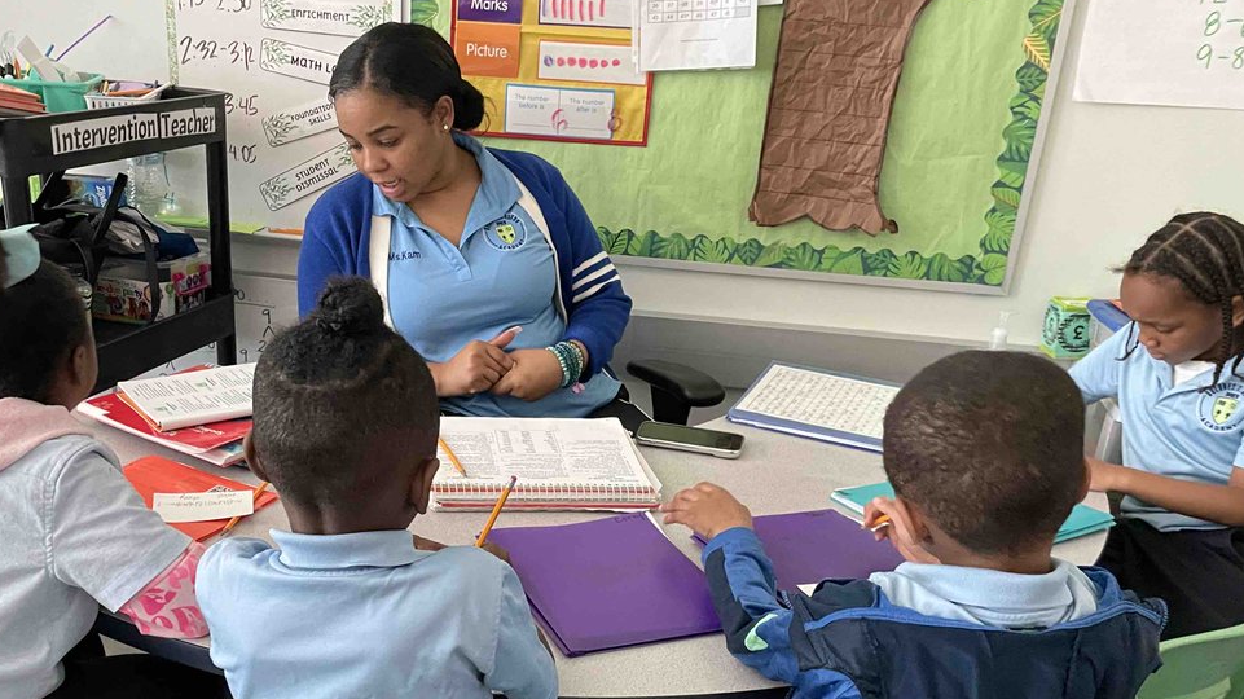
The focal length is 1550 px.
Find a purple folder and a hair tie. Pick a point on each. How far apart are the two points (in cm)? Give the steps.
Purple folder: pixel (609, 583), depth ≈ 167.2 cm
Hair tie: pixel (9, 244), depth ≈ 164.6 cm
Gap across the image ≈ 73.1 cm
Depth gap = 167.2 − 164.6 = 2.6 cm
Straight-line distance = √(gap across the image² + depth gap²) = √(73.1² + 2.6²) = 73.1 cm
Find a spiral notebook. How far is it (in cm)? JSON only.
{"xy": [541, 465], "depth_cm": 189.8}
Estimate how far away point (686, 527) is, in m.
1.797
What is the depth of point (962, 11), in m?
2.431
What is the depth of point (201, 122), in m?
2.655
